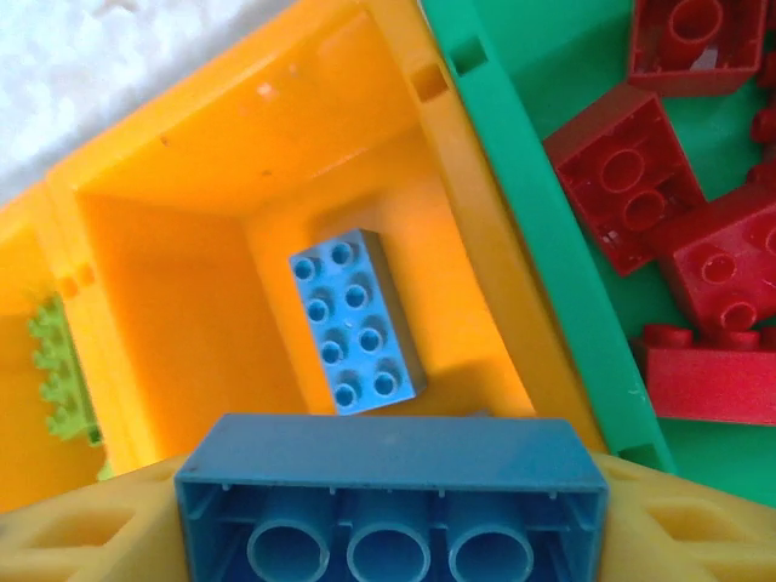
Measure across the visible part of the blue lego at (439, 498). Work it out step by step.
Physical size ≈ 6.3 cm
Endpoints: (178, 498), (608, 498)
Size in pixels = 608 − 178 = 430 px
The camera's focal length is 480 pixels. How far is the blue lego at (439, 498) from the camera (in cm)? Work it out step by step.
Depth = focal length × physical size ÷ size in pixels = 480 × 6.3 ÷ 430 = 7.0 cm
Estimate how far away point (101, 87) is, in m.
0.236
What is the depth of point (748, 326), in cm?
13.1
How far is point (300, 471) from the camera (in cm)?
6.8
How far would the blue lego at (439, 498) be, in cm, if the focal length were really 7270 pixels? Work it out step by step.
Depth = focal length × physical size ÷ size in pixels = 7270 × 6.3 ÷ 430 = 106.5 cm
